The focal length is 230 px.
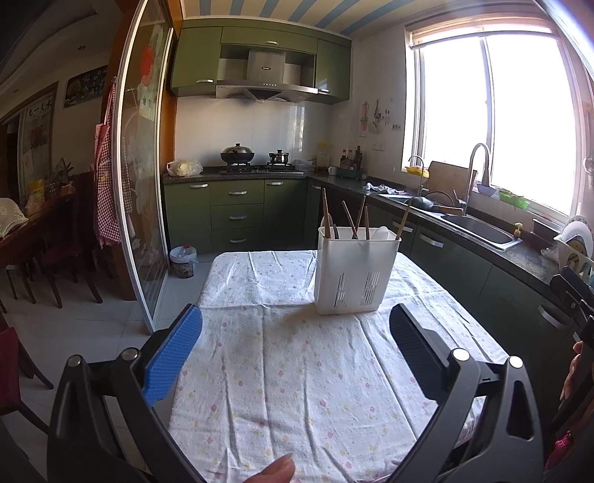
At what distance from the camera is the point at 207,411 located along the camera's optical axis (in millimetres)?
217

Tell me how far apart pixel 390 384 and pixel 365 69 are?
2.49 m

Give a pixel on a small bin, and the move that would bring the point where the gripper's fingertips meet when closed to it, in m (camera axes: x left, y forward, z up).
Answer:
(182, 260), offset (0.910, 1.566, -0.101)

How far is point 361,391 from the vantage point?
0.855ft

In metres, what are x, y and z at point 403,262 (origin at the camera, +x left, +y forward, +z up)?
(-0.333, 0.645, -0.059)

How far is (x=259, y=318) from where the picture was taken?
1.315ft

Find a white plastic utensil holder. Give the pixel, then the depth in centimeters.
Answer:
(352, 271), 38.4 centimeters

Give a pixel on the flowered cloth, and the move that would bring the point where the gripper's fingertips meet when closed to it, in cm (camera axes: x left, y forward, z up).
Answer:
(282, 371), offset (1.8, 16.3, -15.0)

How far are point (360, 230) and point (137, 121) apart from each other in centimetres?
137.5

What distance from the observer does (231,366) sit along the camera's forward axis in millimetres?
294

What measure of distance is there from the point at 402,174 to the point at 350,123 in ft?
2.91

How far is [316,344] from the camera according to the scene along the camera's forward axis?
1.144 ft

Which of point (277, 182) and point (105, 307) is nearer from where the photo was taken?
point (105, 307)

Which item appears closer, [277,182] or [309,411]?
[309,411]

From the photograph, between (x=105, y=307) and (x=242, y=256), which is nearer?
(x=242, y=256)

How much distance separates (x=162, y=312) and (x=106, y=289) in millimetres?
669

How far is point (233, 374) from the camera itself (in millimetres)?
281

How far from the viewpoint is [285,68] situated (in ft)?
6.51

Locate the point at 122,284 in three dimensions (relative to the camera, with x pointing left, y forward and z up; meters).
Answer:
(1.244, 1.288, -0.295)

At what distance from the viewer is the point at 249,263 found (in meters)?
0.60
